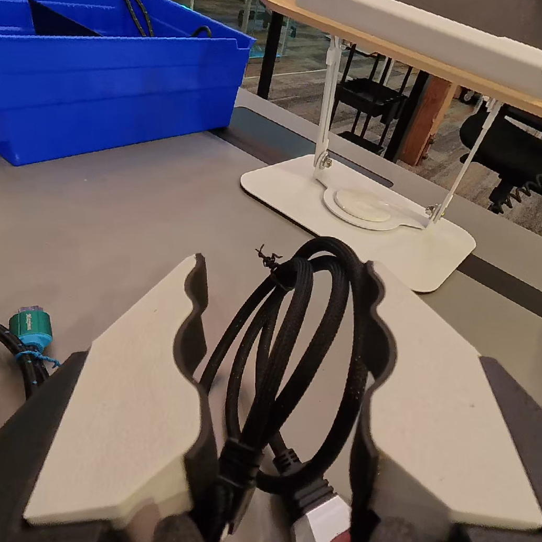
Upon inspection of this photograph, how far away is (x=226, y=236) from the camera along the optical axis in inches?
14.33

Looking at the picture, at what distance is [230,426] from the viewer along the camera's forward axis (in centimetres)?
21.1

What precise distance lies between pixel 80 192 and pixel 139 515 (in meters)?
0.353

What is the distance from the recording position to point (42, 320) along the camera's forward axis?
239mm

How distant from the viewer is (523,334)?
1.135ft

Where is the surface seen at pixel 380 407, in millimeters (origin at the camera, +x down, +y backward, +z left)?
(26, -77, -21)

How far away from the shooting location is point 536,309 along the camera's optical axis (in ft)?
1.249

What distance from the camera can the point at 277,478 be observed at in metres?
0.152

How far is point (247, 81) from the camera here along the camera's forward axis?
336.3 centimetres

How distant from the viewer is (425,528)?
62 mm

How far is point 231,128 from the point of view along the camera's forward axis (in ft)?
1.844

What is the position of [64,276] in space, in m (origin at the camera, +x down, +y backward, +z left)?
(0.005, -0.287, 0.137)

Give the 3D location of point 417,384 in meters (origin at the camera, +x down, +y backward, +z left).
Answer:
(0.023, -0.081, -0.029)
